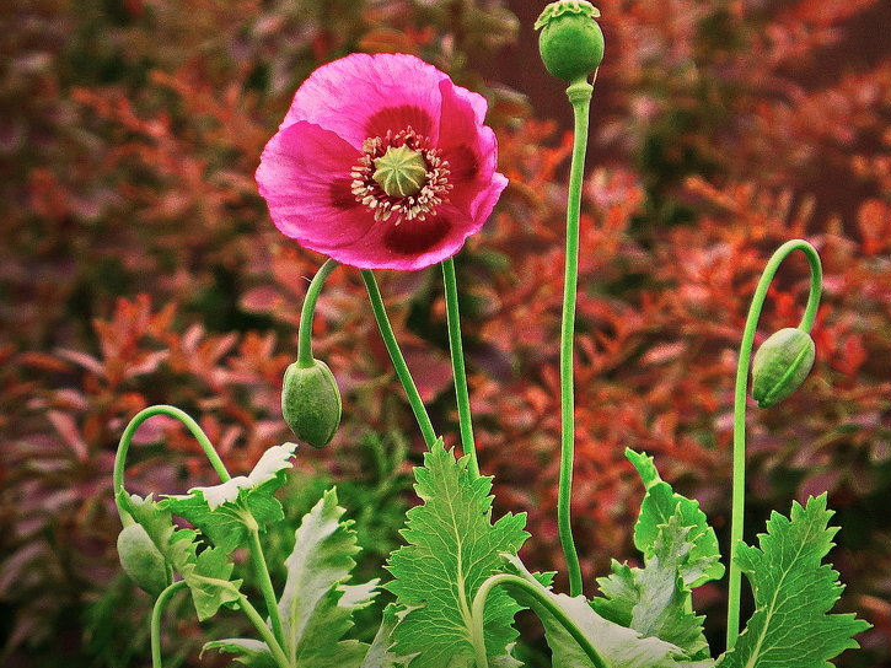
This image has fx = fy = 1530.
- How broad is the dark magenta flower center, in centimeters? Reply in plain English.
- It measures about 3.6cm.
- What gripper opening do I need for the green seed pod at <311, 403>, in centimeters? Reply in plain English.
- Roughly 2.1cm.
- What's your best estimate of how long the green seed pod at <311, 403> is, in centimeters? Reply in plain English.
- close to 3.2cm
